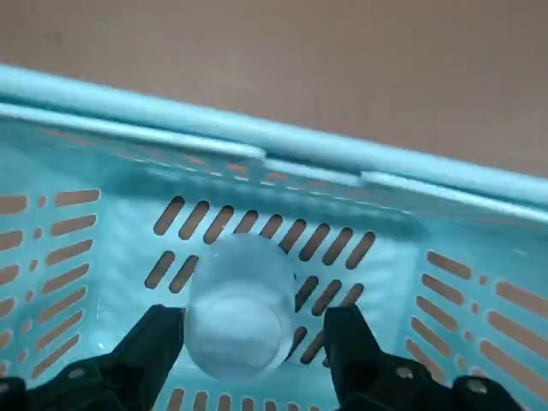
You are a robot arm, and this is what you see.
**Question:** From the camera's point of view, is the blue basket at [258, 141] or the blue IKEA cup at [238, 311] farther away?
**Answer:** The blue IKEA cup is more distant.

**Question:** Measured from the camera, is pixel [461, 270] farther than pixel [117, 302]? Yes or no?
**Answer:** no

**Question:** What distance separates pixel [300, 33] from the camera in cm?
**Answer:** 23.7 centimetres from the camera.

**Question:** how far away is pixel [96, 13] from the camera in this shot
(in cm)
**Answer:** About 22.6 centimetres from the camera.

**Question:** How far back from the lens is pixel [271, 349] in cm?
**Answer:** It's about 15.9 centimetres away.

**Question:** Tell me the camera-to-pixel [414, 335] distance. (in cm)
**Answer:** About 24.7 centimetres from the camera.

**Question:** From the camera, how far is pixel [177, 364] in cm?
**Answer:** Pixel [177, 364] sits about 25.5 centimetres away.

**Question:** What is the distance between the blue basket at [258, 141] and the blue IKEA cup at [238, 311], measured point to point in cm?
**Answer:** It's about 9.3 centimetres.

